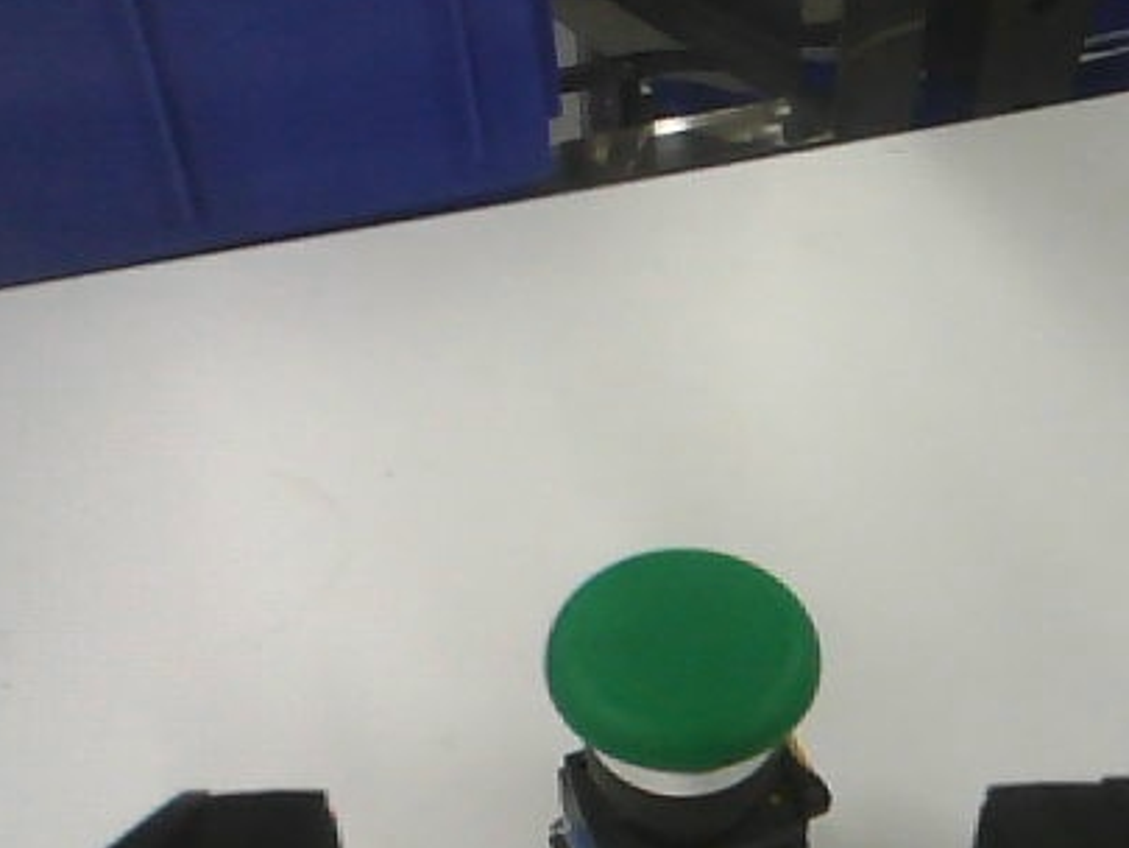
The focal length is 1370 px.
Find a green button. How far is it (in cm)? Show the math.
Position in the image: (681, 665)
Edges: (547, 661), (818, 661)
Apparent size = 818 - 547 = 271 px
True size ~ 3.7 cm
Distance from the camera = focal length * true size / apparent size = 1370 * 3.7 / 271 = 18.7 cm
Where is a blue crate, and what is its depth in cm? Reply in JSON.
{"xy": [32, 99], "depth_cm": 42.3}
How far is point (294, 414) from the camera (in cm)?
33.9
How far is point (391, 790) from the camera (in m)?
0.261
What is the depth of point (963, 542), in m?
0.304
